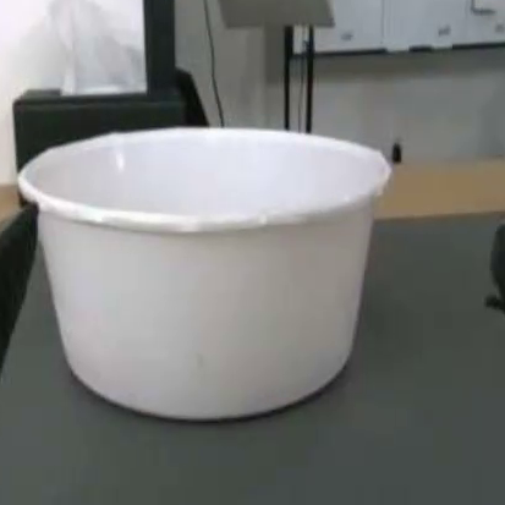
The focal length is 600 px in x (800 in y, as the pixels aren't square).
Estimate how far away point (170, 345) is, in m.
0.316
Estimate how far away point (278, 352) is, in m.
0.326
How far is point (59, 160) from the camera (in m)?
0.427
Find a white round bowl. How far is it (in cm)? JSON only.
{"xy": [207, 251], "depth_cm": 29.5}
